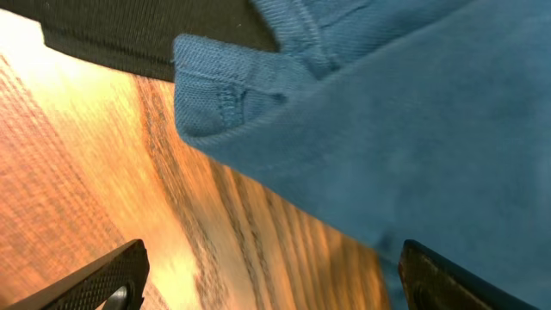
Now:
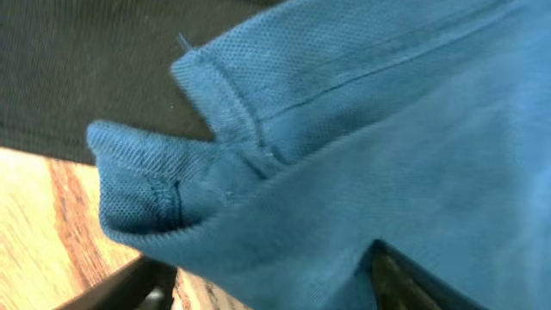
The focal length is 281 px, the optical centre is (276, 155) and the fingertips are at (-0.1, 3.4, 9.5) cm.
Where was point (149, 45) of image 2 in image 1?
out of view
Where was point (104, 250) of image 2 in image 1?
[181, 160]
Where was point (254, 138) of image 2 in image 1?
[319, 42]
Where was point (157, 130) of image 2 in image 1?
[231, 42]
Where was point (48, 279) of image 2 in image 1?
[138, 185]
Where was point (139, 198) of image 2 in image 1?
[210, 105]
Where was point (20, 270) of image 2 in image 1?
[116, 177]
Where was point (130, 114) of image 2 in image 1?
[205, 32]
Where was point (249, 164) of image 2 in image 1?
[311, 70]
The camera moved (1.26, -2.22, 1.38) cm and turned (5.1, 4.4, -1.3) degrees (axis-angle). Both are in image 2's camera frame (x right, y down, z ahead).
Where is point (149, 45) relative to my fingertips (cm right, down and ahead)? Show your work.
Same point in image 1: out of view, so can't triangulate
Depth by eye ≈ 7.7 cm
Right of the camera = (x - centre x) · depth / focal length = (149 - 276) · 7.7 / 281 = -3.5 cm
Down from the camera = (y - centre y) · depth / focal length = (45 - 155) · 7.7 / 281 = -3.0 cm
From the fingertips = (right, down, depth) - fingertips = (-3.5, -3.0, 7.7) - (-0.1, 3.4, 9.5) = (-3.4, -6.4, -1.8) cm
Between the fingers? no
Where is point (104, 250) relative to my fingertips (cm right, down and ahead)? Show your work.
Same point in image 1: (181, 160)
Lens distortion: small
With the camera's turn undone = (181, 160) rotated by (-5.1, -4.4, 1.3) degrees = (155, 183)
Parallax in y = 183 - 250 = -67 px
Pixels from centre = 183 - 155 = 28 px
Depth = (focal length · move down - pixels from centre · move ahead) / parallax = (281 · (-2.22) - 28 · 1.38) / (-67) = (-623.82 - 38.64) / (-67) = -662.46 / (-67) = 9.9 cm
Right of the camera = (x - centre x) · depth / focal length = (104 - 276) · 9.9 / 281 = -6.1 cm
Down from the camera = (y - centre y) · depth / focal length = (250 - 155) · 9.9 / 281 = 3.3 cm
From the fingertips = (right, down, depth) - fingertips = (-6.1, 3.3, 9.9) - (-0.1, 3.4, 9.5) = (-6.0, -0.1, 0.4) cm
Between the fingers? no
